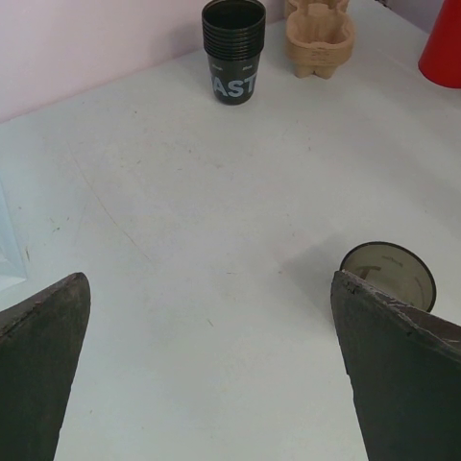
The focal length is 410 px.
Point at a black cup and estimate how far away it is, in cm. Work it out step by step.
Position in the image: (233, 18)
Opposite edges: (206, 52), (260, 52)
Span in the image = 260 − 206 = 54 px
Real span ≈ 7.7 cm
Distance from the camera = focal length × real span ÷ span in the image = 410 × 7.7 ÷ 54 = 58.5 cm
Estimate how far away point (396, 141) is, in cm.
60.9
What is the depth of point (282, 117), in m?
0.647
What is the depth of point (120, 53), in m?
0.689
